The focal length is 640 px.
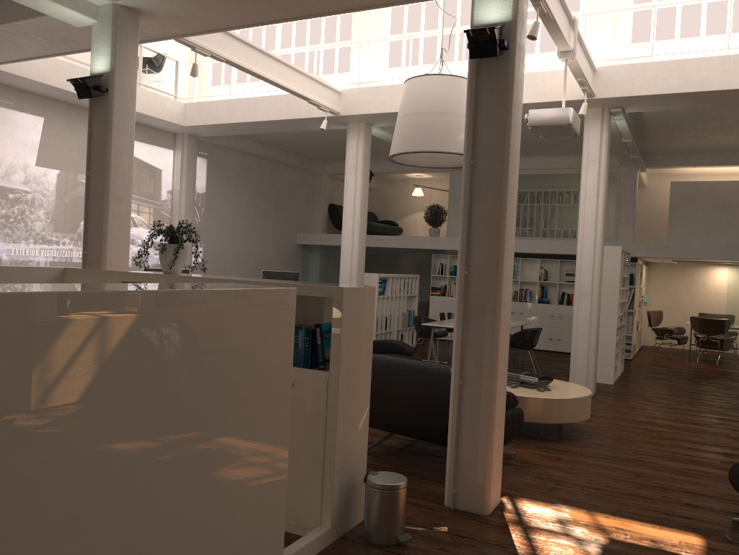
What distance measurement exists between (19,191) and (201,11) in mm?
6470

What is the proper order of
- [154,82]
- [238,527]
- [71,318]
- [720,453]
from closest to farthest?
1. [71,318]
2. [238,527]
3. [720,453]
4. [154,82]

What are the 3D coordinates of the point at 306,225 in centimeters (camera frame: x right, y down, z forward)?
(-206, -168, 2086)

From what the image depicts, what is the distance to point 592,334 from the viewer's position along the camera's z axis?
438 inches

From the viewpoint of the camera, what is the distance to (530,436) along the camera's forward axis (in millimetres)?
8229

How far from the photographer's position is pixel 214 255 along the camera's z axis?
55.6 feet

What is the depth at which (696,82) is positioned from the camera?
9760 mm

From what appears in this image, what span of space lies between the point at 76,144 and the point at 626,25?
10.8 m

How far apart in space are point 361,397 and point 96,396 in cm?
260

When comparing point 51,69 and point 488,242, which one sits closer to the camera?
point 488,242

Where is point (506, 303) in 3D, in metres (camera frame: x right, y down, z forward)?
(1.19, 0.23, 5.58)

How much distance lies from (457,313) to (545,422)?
3.07 meters

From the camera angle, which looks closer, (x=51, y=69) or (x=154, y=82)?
(x=51, y=69)

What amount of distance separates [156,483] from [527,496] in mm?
3944

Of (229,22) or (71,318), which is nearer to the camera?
(71,318)

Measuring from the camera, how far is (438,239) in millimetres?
18222

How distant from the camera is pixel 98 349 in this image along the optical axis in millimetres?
2795

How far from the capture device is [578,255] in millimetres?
11238

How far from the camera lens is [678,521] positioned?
5.57 m

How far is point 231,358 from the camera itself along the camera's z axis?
11.8 ft

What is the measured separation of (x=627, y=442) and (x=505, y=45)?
5388 millimetres

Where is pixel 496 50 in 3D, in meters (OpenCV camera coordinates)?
(1.04, -1.85, 5.23)

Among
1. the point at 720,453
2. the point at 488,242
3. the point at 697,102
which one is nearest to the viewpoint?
the point at 488,242
